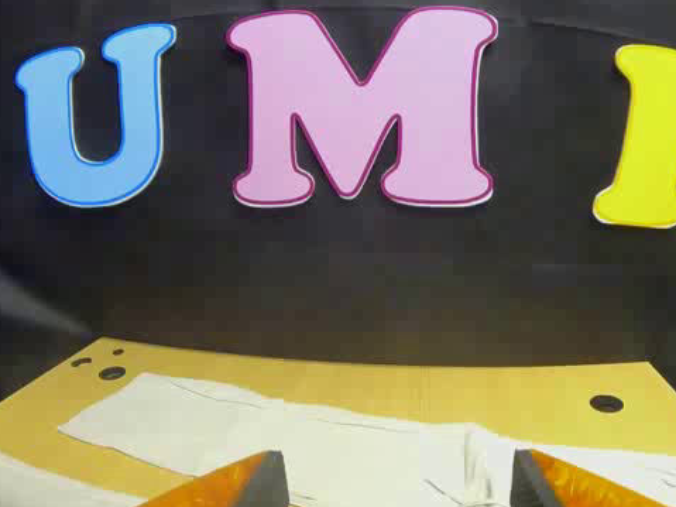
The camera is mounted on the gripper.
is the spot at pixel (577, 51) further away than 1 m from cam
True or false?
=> False
